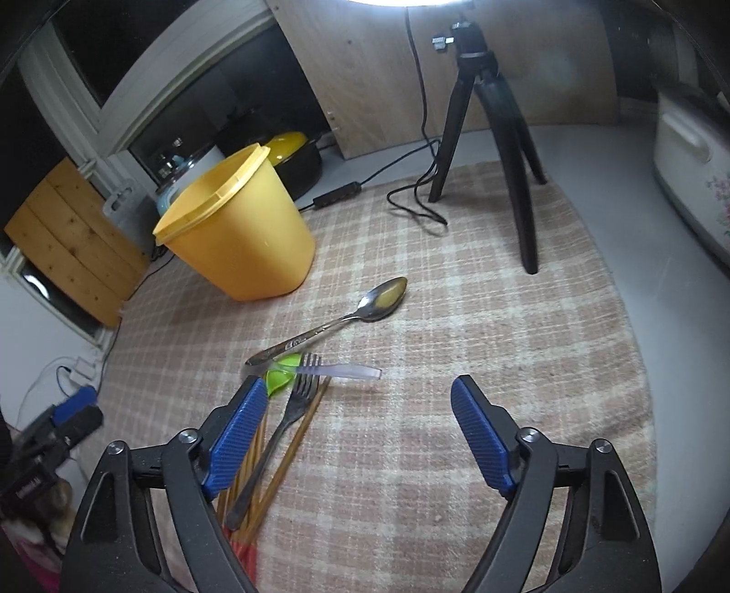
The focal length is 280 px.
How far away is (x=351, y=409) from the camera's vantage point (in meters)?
0.204

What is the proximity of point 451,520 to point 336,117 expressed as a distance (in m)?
0.531

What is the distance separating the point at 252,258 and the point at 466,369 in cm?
21.1

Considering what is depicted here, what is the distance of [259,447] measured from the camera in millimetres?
208

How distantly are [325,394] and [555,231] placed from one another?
0.259 meters

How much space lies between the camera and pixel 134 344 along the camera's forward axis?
1.356ft

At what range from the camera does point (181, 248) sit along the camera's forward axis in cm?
23.8

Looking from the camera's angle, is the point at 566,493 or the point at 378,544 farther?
the point at 378,544

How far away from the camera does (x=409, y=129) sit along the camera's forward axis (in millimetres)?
399

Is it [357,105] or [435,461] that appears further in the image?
[357,105]

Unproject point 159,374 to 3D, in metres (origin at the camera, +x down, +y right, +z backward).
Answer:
(0.104, -0.295, -0.327)

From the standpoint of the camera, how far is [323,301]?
0.912 ft

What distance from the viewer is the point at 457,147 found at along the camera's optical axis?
36.1cm

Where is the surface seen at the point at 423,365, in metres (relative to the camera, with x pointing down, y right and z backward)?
(0.046, 0.047, -0.202)

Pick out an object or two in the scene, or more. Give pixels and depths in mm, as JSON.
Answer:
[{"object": "empty yellow tub", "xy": [237, 232], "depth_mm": 225}, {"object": "checked cloth", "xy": [456, 364], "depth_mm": 192}]

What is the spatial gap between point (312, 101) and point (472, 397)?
605 millimetres

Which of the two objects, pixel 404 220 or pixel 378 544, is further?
pixel 404 220

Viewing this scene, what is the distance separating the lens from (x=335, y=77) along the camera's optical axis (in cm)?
34.1
